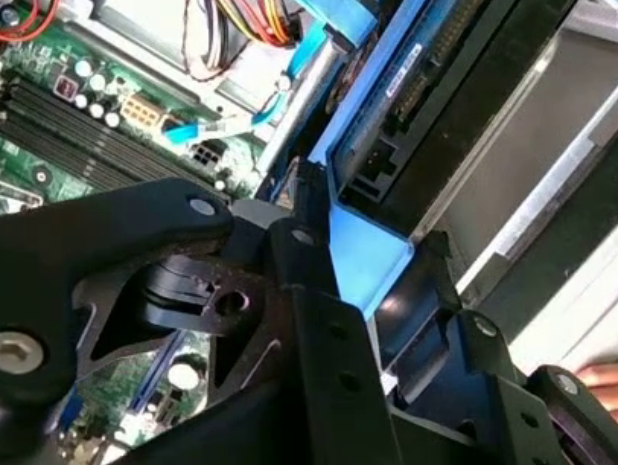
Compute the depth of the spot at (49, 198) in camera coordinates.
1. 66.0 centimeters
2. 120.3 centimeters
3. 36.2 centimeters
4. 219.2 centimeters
3.
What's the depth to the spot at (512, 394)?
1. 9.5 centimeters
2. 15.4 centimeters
1.
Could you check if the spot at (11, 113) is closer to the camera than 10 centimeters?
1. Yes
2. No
2.
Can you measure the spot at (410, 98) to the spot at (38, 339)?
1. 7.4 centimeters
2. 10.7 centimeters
2.
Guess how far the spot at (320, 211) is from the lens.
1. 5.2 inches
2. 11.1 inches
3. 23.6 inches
1.
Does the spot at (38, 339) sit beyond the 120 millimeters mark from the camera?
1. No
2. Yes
1.
